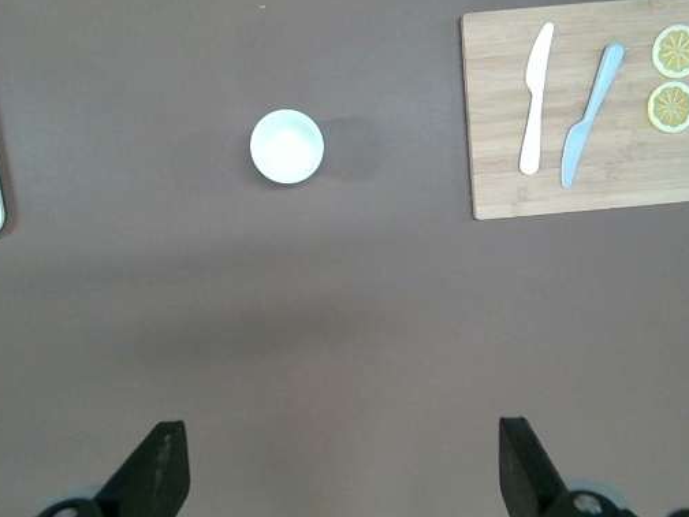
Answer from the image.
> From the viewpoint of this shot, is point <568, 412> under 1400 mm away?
yes
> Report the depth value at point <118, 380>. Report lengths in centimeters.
Point <118, 380> sits about 69.2 cm away.
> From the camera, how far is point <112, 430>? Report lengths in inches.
Maybe 27.8 in.
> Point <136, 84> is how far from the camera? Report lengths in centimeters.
62.6 cm.
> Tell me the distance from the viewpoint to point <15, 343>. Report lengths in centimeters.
I'd estimate 69.0 cm.
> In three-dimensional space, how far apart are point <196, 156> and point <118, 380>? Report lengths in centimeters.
That's roughly 30.2 cm.
